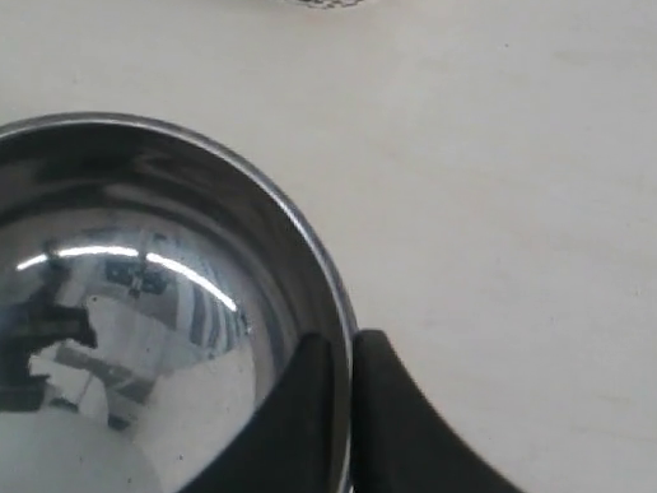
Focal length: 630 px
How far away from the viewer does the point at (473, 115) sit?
23.4 cm
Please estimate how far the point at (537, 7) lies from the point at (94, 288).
19.3 cm
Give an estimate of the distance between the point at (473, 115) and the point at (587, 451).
12.2 cm
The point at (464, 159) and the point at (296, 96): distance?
6.9 cm
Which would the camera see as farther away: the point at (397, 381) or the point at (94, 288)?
the point at (94, 288)
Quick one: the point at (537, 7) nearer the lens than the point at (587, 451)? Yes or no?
no
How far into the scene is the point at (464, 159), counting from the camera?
23.1 cm
